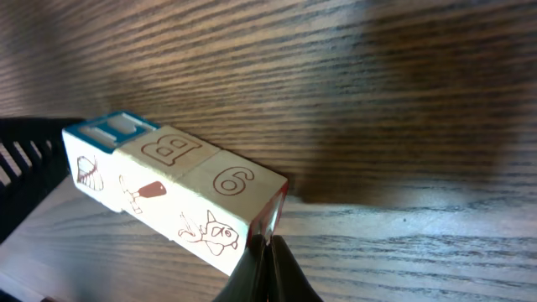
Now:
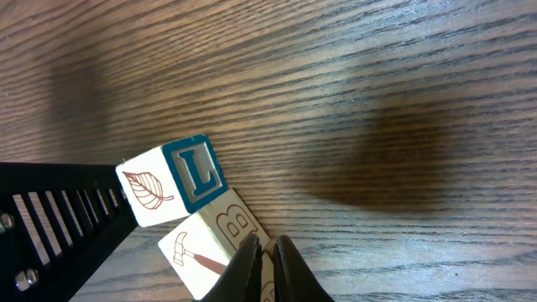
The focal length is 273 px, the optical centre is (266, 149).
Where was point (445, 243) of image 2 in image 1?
[395, 188]
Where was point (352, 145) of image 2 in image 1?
[297, 76]
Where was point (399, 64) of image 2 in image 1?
out of view
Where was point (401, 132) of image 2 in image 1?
[351, 58]
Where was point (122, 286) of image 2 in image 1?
[103, 221]
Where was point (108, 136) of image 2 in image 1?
[59, 72]
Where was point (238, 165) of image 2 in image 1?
[184, 102]
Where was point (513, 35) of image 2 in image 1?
out of view
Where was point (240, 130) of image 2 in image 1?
[181, 61]
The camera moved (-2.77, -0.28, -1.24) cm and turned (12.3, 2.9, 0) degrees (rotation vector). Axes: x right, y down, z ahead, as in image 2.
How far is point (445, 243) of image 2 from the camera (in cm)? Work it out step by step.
Same point in image 1: (395, 188)
Lens distortion: small
Corrected for the turn = (395, 188) rotated by (-12.3, -2.9, 0) degrees = (385, 249)
Disparity in x = 385 - 445 = -60 px
Pixels from centre = 385 - 266 = 119 px
Depth = (focal length * move right - pixels from centre * move ahead) / disparity = (273 * (-2.77) - 119 * (-1.24)) / (-60) = (-756.21 - (-147.56)) / (-60) = -608.65 / (-60) = 10.1 cm
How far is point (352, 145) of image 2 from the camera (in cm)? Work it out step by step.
Same point in image 1: (297, 76)
Lens distortion: small
Corrected for the turn = (297, 76) rotated by (-12.3, -2.9, 0) degrees = (282, 136)
Disparity in x = 282 - 352 = -70 px
Pixels from centre = 282 - 266 = 16 px
Depth = (focal length * move right - pixels from centre * move ahead) / disparity = (273 * (-2.77) - 16 * (-1.24)) / (-70) = (-756.21 - (-19.84)) / (-70) = -736.37 / (-70) = 10.5 cm
